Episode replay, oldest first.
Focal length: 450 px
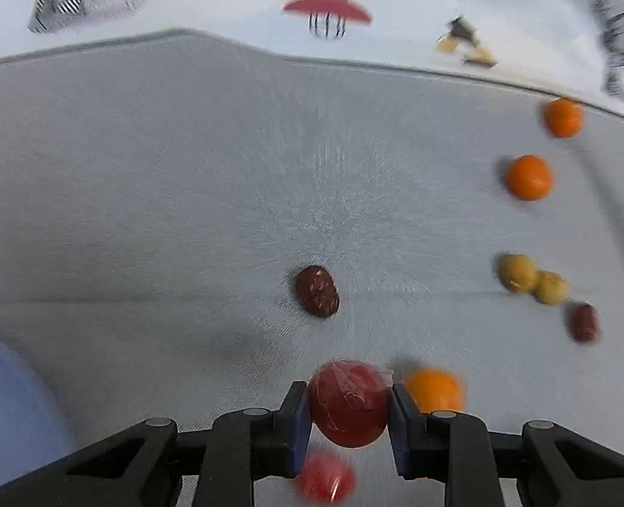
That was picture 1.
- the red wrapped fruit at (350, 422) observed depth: 12.5 cm
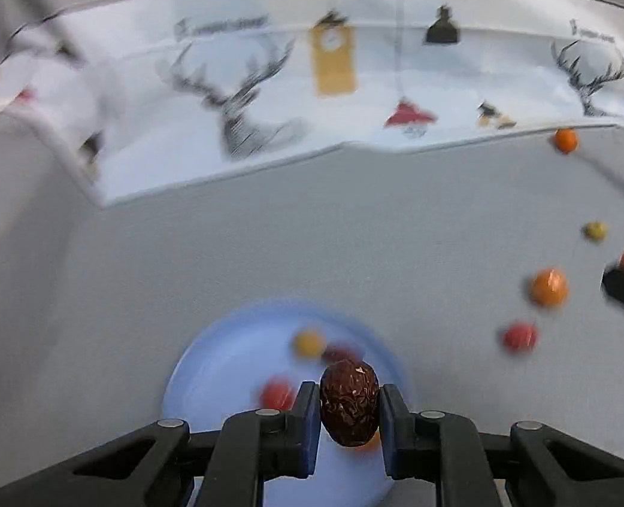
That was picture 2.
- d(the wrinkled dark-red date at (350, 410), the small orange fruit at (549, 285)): 34.9 cm
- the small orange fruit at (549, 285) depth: 40.0 cm
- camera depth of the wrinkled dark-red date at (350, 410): 13.4 cm
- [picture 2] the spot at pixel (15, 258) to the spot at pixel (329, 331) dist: 29.5 cm
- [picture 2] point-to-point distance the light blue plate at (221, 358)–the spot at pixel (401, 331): 16.4 cm
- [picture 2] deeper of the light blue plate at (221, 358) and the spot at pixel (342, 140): the spot at pixel (342, 140)
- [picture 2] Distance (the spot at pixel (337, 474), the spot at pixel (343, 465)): 0.9 cm
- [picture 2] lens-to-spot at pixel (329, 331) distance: 38.4 cm
